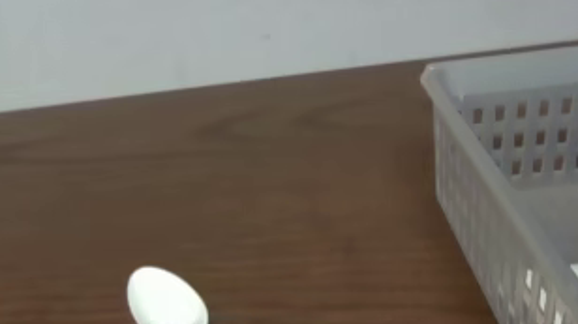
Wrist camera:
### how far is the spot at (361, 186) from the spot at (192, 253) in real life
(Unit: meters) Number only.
0.129

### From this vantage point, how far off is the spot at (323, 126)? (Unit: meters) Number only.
0.515

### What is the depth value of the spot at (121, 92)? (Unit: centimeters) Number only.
58.9

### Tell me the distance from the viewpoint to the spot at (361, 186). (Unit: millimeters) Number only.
434

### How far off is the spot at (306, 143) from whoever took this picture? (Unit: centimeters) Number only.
49.2

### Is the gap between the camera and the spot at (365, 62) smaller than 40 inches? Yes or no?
Yes

